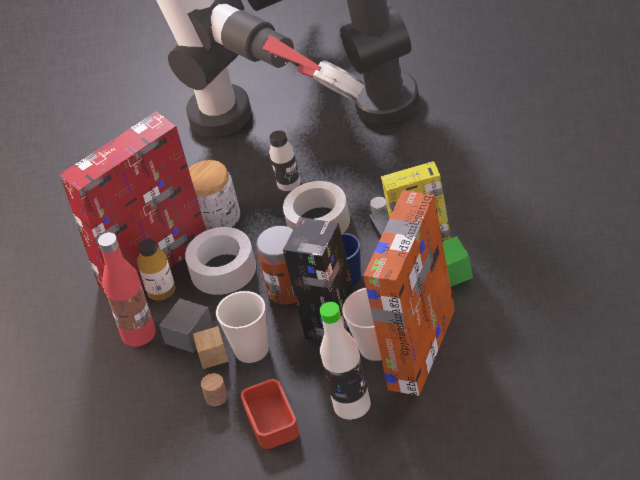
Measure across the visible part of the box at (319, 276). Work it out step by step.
True size ≈ 9.9 cm
Opposite edges: (291, 283), (348, 270)
Size in pixels = √((348 − 291)² + (283 − 270)²) = 58 px
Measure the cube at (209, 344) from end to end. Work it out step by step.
True size ≈ 5.8 cm
Opposite edges: (205, 330), (215, 364)
Size in pixels = √((215 − 205)² + (364 − 330)²) = 35 px
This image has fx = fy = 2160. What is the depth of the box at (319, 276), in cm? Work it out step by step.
Distance from the camera = focal length × true size ÷ size in pixels = 2160 × 9.9 ÷ 58 = 368.7 cm
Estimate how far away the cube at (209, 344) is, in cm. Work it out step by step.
Distance from the camera = focal length × true size ÷ size in pixels = 2160 × 5.8 ÷ 35 = 357.9 cm
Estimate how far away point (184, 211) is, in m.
3.720
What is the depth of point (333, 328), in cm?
332.9
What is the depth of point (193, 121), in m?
3.979
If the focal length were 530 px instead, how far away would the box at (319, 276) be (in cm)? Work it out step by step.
Distance from the camera = focal length × true size ÷ size in pixels = 530 × 9.9 ÷ 58 = 90.5 cm
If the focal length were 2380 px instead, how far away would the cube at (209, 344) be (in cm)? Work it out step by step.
Distance from the camera = focal length × true size ÷ size in pixels = 2380 × 5.8 ÷ 35 = 394.4 cm
